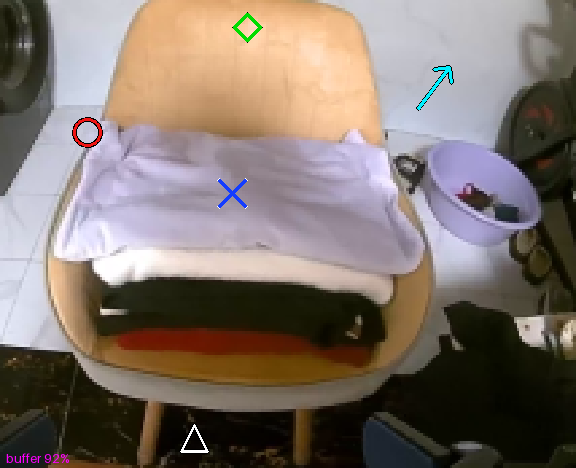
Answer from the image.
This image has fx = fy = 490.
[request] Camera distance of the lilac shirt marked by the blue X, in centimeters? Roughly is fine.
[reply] 62
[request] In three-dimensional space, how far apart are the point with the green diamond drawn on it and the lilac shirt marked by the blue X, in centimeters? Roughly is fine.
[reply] 34
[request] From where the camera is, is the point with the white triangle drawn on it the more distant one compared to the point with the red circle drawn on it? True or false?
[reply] False.
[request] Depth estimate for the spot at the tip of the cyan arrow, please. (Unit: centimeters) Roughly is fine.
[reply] 192
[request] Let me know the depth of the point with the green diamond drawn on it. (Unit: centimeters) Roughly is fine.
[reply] 78
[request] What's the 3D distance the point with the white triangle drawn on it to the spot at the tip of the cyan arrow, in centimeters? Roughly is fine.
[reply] 172
